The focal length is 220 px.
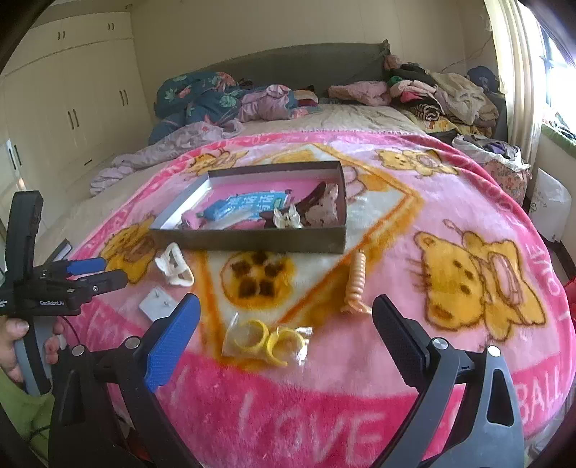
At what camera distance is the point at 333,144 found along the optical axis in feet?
2.038

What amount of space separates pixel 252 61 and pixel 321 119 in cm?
134.9

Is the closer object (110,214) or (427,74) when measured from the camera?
(110,214)

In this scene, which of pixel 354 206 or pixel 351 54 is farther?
pixel 351 54

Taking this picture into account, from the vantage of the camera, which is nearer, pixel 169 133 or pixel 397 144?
pixel 397 144

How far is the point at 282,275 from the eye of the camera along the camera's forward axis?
0.258 metres

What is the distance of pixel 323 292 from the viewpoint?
0.759 feet

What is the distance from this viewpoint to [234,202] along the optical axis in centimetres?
40.4

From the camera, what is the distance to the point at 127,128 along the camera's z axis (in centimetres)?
193.8

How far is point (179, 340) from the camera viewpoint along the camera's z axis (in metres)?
0.086

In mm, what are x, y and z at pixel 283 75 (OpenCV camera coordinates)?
(-21, -1498, 1665)

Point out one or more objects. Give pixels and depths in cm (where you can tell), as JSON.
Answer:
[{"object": "pink cartoon blanket", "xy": [468, 324]}, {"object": "floral quilt", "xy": [202, 97], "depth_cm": 116.4}, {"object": "orange coil clip", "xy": [356, 286], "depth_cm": 21.0}, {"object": "shallow dark box", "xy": [252, 240], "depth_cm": 28.0}]

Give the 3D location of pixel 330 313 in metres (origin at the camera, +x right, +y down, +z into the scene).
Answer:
(0.045, 0.078, 0.211)

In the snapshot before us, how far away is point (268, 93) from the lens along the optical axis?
1156 millimetres

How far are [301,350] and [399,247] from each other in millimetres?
176

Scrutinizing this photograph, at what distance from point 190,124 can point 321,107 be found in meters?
0.922

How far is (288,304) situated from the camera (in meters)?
0.230

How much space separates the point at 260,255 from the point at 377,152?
1.509ft
